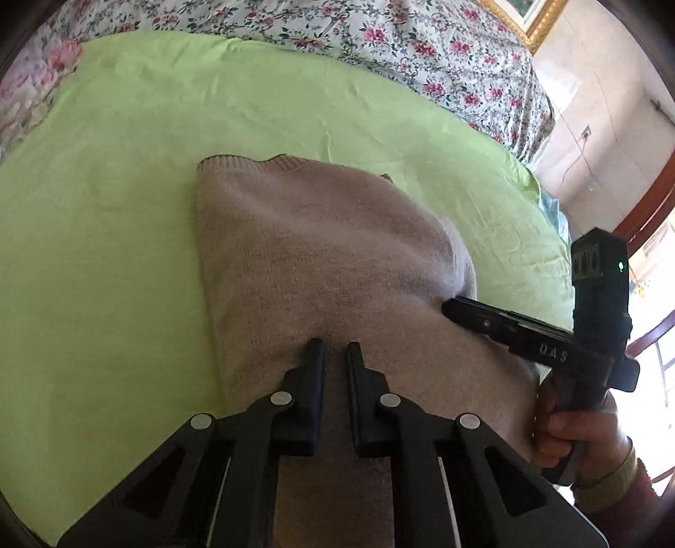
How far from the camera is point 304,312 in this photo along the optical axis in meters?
0.122

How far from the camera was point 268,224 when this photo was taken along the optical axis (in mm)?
146

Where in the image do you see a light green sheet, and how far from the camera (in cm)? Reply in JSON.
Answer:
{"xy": [126, 210], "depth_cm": 15.2}

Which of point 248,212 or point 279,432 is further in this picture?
point 248,212

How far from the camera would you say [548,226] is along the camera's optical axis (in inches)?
23.36

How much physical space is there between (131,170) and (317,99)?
0.290m

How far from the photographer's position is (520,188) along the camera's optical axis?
0.663 meters

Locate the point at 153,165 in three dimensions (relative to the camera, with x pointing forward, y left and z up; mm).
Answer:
(181, 168, 111)

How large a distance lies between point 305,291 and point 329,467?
8.3 centimetres

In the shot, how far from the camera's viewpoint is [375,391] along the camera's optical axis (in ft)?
0.277

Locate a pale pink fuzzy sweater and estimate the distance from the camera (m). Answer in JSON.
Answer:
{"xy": [317, 252], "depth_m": 0.139}

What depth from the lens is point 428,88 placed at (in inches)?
16.64

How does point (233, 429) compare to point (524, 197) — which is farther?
point (524, 197)

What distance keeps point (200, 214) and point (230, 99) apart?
0.227 meters

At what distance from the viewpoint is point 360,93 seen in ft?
1.218

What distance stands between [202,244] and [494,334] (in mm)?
214

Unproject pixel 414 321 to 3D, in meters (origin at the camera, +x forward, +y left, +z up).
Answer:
(0.142, -0.045, -0.022)

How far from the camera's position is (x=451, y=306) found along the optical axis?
165 millimetres

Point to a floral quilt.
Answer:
(422, 42)

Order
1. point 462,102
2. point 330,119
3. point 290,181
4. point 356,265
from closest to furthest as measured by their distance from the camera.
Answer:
point 356,265
point 290,181
point 330,119
point 462,102
